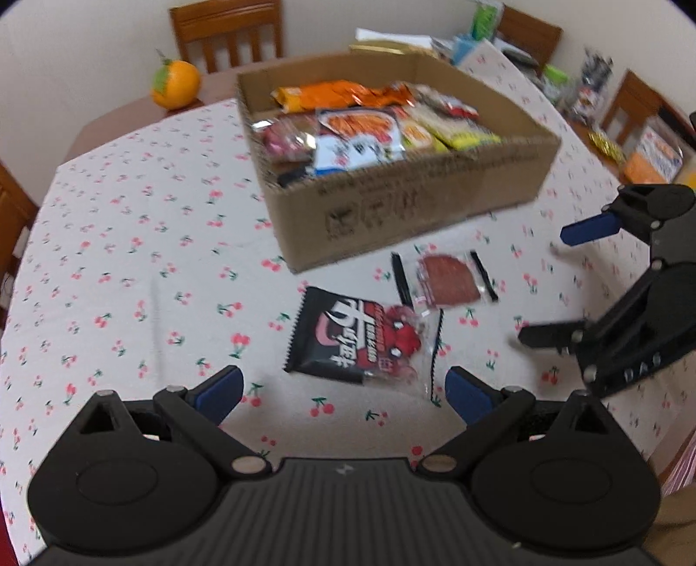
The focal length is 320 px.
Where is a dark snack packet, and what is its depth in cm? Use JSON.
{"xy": [344, 338], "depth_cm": 18.4}
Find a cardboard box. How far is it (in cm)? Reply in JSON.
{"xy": [327, 219], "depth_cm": 19.2}
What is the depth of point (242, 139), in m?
0.324
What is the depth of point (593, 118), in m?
0.399
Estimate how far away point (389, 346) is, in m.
0.182
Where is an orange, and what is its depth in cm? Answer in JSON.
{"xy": [177, 81], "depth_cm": 34.5}
